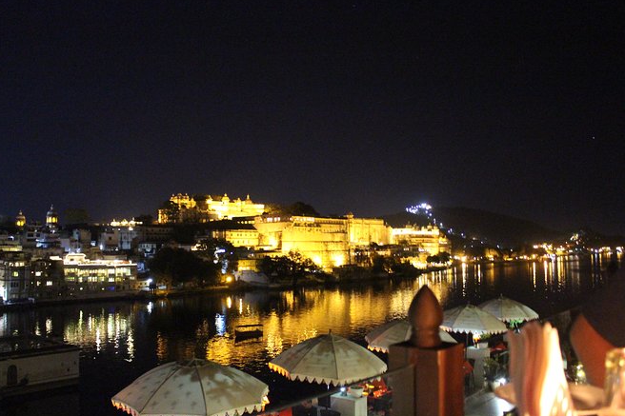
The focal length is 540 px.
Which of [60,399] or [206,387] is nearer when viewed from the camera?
[206,387]

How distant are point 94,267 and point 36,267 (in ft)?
14.6

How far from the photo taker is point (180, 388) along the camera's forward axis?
6.56 m

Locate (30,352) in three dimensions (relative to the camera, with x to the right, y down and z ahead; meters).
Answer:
(-9.00, 4.63, 17.21)

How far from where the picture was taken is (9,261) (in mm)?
42159

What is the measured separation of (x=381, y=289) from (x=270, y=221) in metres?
24.7

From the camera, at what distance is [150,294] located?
4525 centimetres

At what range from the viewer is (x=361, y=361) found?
795cm

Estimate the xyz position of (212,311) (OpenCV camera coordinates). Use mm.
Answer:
(-6930, 7233, 37518)

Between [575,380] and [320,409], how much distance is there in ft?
5.60

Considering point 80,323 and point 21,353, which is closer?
point 21,353

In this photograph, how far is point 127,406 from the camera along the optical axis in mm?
6558

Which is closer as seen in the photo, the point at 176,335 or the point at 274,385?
the point at 274,385

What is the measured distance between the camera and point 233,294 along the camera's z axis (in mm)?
49674

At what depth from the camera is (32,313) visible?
36.1m

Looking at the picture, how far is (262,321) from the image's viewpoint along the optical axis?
3334 cm

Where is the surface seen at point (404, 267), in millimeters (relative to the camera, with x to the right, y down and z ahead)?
(12753, 8338, 74853)

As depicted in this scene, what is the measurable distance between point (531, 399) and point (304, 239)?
69945 mm

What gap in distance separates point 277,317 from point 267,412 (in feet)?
110

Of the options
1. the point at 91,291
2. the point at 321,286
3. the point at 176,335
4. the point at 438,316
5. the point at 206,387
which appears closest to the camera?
the point at 438,316

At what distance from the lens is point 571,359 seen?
3936 mm

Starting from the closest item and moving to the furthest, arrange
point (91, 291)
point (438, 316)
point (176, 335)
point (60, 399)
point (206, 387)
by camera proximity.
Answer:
1. point (438, 316)
2. point (206, 387)
3. point (60, 399)
4. point (176, 335)
5. point (91, 291)

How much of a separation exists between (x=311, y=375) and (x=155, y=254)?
47621 mm
